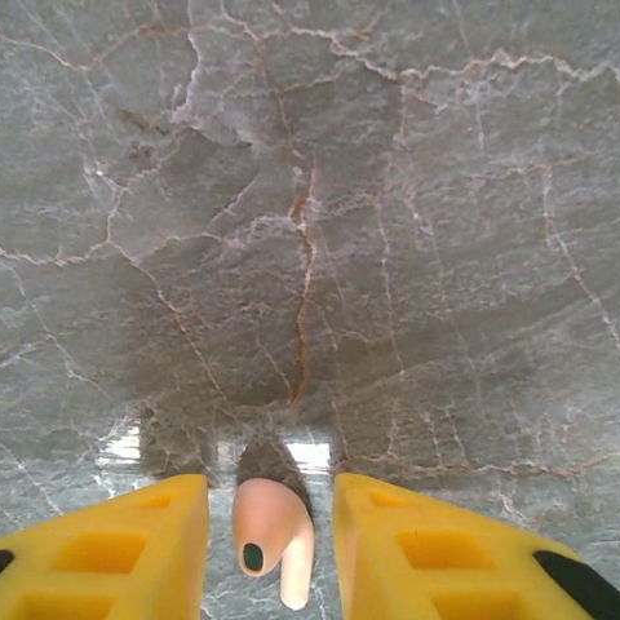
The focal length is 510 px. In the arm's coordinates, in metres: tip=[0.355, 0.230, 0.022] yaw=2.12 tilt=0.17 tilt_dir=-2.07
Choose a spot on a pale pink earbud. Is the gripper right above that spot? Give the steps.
Pale pink earbud: at (273, 530)
Where the gripper would land: (270, 495)
Error right in the image ≈ 0.001 m
Error up in the image ≈ -0.003 m
Image right, in the arm's axes = (cos(yaw), sin(yaw)) = (cos(2.12), sin(2.12)) = (-0.522, 0.853)
Image up, in the arm's axes = (-sin(yaw), cos(yaw)) = (-0.853, -0.522)
Move = error right × image right + error up × image up = 0.001 × (-0.522, 0.853) + (-0.003) × (-0.853, -0.522) = (0.002, 0.002) m
Goal = tip + move = (0.355, 0.230) + (0.002, 0.002) = (0.357, 0.232) m
Distance to move = √(0.002² + 0.002²) = 0.003 m
Lined up (within 0.02 m)? 0.003 < 0.02, so yes
